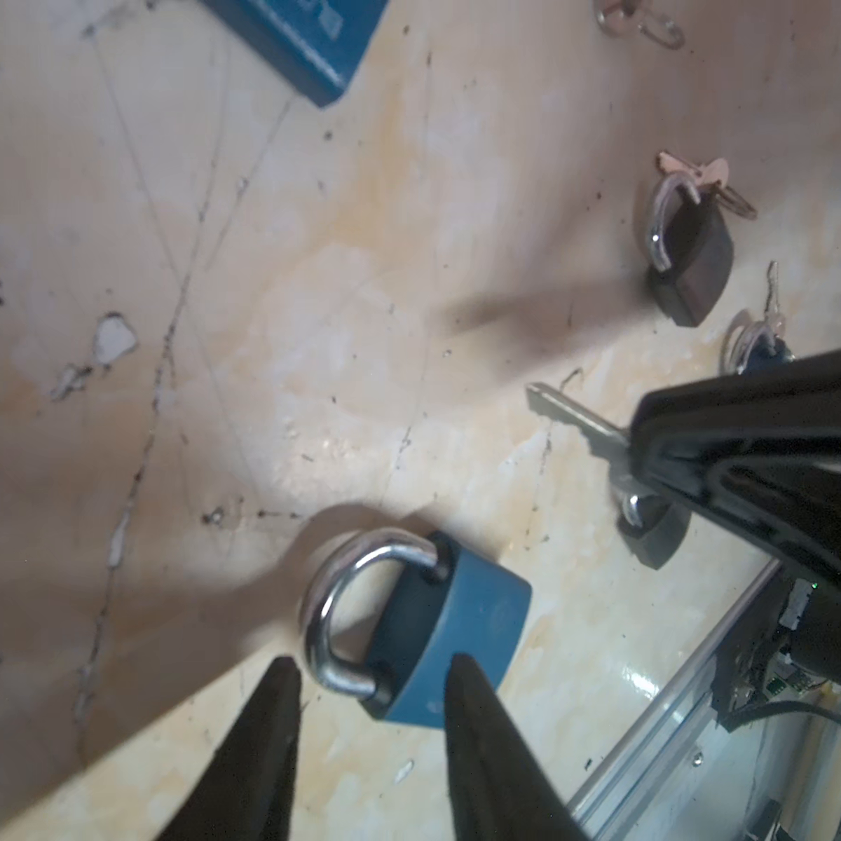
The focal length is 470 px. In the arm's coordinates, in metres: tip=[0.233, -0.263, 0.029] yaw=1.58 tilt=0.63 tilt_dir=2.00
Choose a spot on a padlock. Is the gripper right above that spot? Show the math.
Padlock: pixel (457, 605)
Where the gripper would land: (336, 653)
Error right in the image ≈ 0.031 m
Error up in the image ≈ 0.003 m
Image right, in the arm's axes = (cos(yaw), sin(yaw)) = (cos(1.58), sin(1.58)) = (-0.009, 1.000)
Image up, in the arm's axes = (-sin(yaw), cos(yaw)) = (-1.000, -0.009)
Move = error right × image right + error up × image up = 0.031 × (-0.009, 1.000) + 0.003 × (-1.000, -0.009) = (-0.003, 0.031) m
Target = tip + move = (0.233, -0.263) + (-0.003, 0.031) = (0.230, -0.232) m
Distance to move = √((-0.003)² + 0.031²) = 0.031 m
Lined up (within 0.02 m)? 0.031 ≥ 0.02, so no
